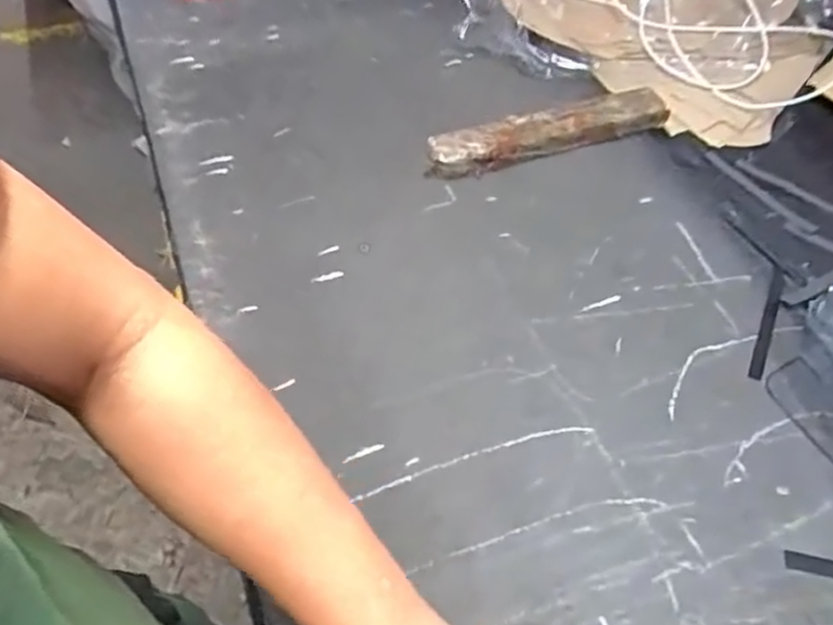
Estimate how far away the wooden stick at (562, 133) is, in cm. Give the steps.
Edges: (430, 160), (662, 102)
Physical size ~ 25.1 cm
Size in pixels = sqrt((662 - 430)**2 + (160 - 102)**2) = 239 px
Focal length ~ 700 px
Distance from the camera = focal length * physical size / size in pixels = 700 * 25.1 / 239 = 73.5 cm
